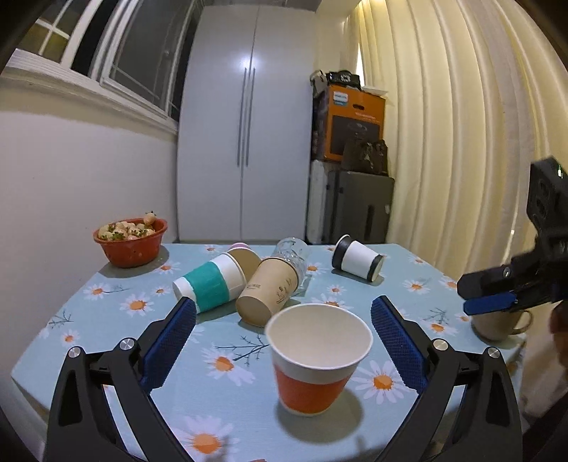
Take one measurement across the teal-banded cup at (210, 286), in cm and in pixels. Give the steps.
Physical size ≈ 6.0 cm
Edge pixels: (199, 266), (221, 304)
Size in the image = sqrt((221 - 199)^2 + (304 - 266)^2) = 44 px
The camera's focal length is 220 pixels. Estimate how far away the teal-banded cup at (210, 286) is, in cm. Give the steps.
Distance = focal length * physical size / size in the image = 220 * 6.0 / 44 = 30.0 cm
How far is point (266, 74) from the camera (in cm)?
132.1
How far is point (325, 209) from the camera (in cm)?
145.0
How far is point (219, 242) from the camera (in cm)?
167.8
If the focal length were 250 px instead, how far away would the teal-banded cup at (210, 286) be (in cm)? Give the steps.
Distance = focal length * physical size / size in the image = 250 * 6.0 / 44 = 34.1 cm
